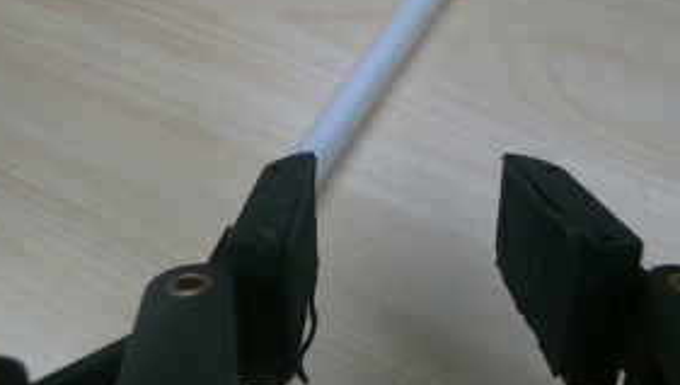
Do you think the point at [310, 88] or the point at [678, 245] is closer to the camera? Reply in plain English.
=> Of the point at [310, 88] and the point at [678, 245], nearest the camera position is the point at [678, 245].
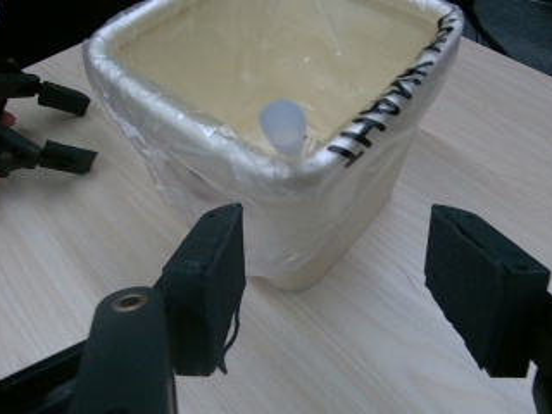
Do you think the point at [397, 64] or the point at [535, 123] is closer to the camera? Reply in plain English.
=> Of the point at [397, 64] and the point at [535, 123], nearest the camera position is the point at [397, 64].
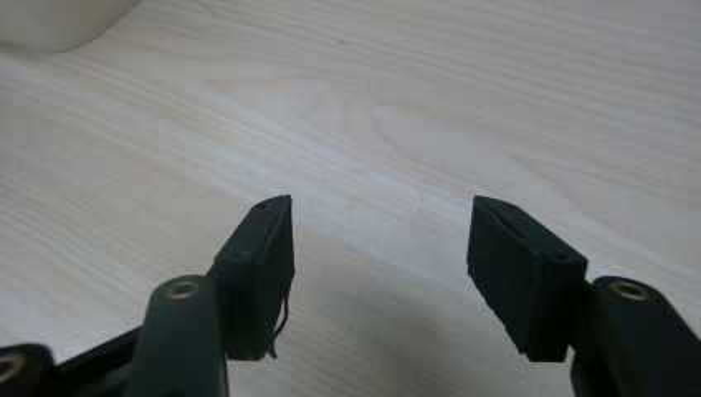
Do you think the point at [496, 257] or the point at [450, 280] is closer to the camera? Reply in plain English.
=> Of the point at [496, 257] and the point at [450, 280], nearest the camera position is the point at [496, 257].
